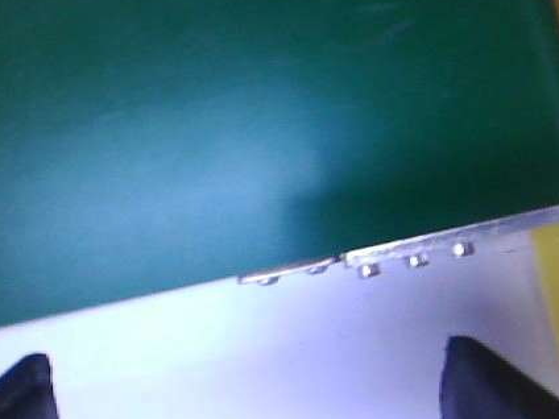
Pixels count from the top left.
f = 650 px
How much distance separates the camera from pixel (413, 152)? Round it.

19 centimetres

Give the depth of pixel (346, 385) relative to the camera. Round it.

26 centimetres

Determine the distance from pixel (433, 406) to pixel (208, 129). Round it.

14 centimetres

